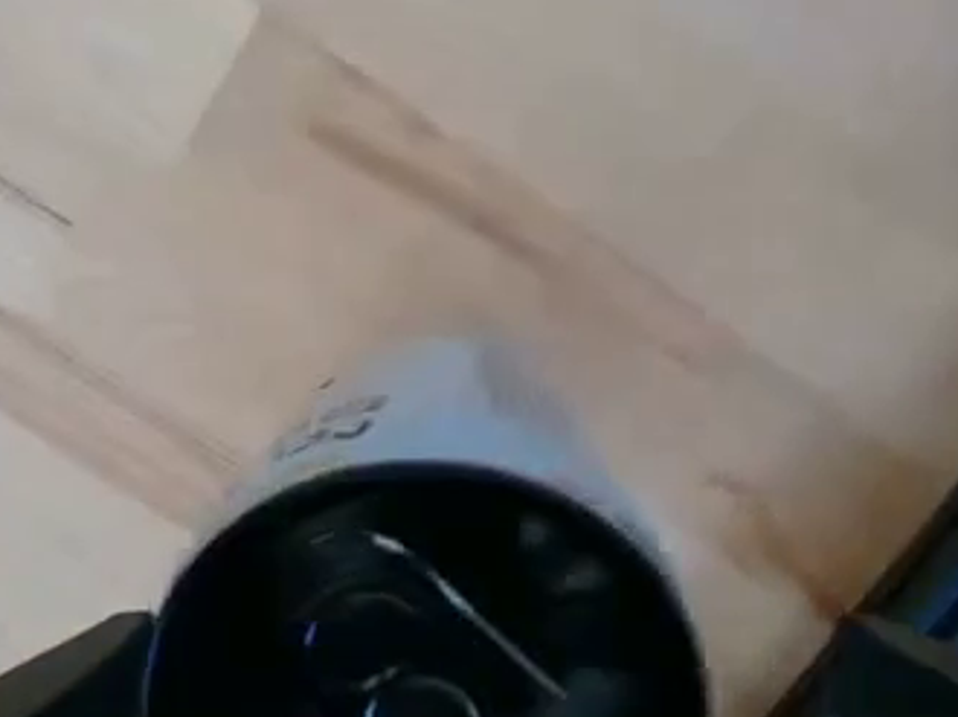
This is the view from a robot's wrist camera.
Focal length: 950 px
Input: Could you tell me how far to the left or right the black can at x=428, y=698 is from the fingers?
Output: left 1.1 cm
